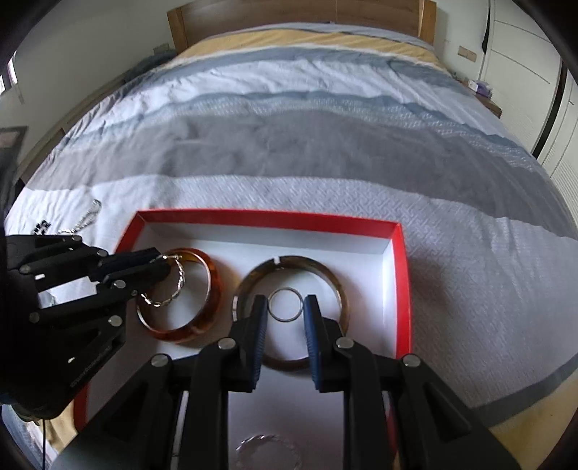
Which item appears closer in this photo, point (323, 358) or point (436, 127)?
point (323, 358)

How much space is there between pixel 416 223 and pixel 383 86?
37.9 cm

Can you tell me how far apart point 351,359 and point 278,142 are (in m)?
0.227

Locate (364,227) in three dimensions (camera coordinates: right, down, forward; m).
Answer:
(0.048, -0.010, 0.131)

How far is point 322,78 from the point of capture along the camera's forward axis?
37.2 centimetres

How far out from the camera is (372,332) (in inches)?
4.87

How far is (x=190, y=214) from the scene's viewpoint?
5.90 inches

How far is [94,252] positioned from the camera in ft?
0.356

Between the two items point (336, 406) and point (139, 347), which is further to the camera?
point (139, 347)

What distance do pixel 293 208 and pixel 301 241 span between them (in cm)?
3.7

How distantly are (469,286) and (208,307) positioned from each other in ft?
0.628

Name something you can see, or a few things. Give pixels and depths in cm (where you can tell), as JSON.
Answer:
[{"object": "bed", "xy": [325, 144], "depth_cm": 22.2}, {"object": "shallow white-floored box", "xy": [401, 274], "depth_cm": 10.9}, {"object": "brownish-grey split bangle", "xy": [253, 274]}, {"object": "amber bangle", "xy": [211, 285]}, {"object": "small plain metal ring", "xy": [272, 310]}]

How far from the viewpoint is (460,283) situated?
127 millimetres

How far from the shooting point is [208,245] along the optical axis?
16.5cm

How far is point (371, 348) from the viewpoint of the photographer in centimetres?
11.9

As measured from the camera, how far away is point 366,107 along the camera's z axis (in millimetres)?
280

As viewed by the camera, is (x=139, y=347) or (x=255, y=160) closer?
(x=139, y=347)

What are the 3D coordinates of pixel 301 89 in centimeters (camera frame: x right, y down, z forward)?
(2.9, -28.0, 33.4)
